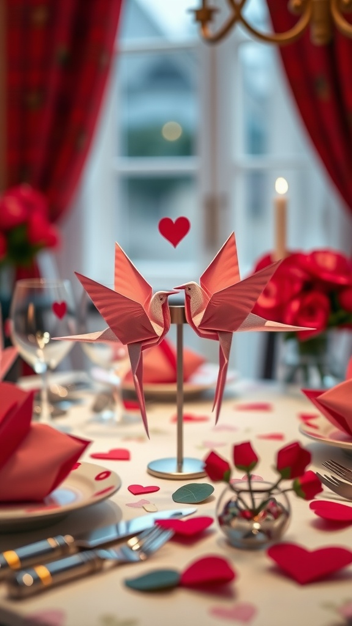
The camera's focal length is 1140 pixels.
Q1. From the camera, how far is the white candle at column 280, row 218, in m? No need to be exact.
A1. 2.0 meters

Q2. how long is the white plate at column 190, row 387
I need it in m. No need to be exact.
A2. 0.2 meters

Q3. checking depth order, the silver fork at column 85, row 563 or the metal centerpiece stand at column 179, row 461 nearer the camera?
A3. the silver fork

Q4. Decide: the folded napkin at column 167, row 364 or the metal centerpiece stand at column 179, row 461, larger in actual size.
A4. the metal centerpiece stand

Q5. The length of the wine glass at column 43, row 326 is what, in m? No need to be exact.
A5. 0.2 meters

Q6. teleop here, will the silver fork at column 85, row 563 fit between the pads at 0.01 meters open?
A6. no

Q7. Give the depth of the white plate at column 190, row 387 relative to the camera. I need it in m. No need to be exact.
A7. 1.9 meters

